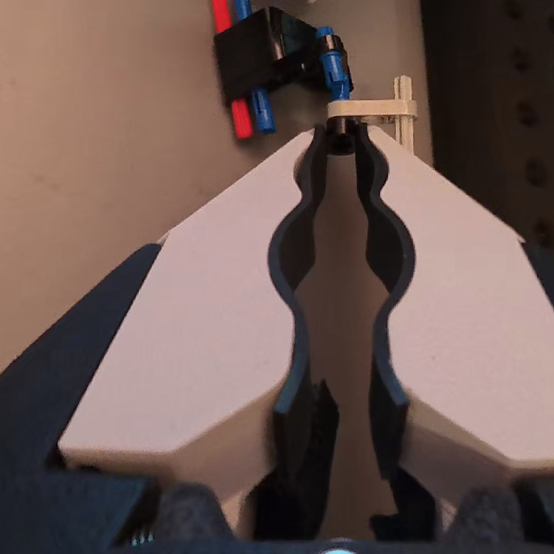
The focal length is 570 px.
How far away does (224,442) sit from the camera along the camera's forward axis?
0.071 metres

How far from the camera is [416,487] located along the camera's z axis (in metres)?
0.164

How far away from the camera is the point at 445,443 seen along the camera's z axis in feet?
0.223

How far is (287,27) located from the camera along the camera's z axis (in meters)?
0.146

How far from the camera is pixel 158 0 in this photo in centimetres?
15.8

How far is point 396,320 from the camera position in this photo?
0.081 metres

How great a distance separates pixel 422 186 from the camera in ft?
0.345

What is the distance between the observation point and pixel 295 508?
0.150 metres

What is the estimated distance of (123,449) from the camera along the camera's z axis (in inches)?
2.77
